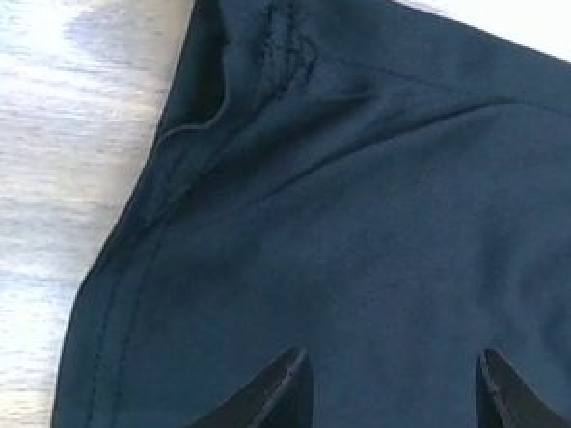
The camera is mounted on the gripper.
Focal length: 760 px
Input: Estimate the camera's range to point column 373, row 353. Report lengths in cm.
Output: 20.8 cm, roughly.
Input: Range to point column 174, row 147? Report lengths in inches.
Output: It's 7.4 in away.
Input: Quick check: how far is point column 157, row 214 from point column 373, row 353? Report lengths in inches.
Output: Close to 2.7 in.
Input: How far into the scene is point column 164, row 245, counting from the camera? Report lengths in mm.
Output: I'd say 195 mm.
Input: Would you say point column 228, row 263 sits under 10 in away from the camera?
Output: Yes.
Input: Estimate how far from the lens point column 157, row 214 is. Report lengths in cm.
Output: 19.1 cm.
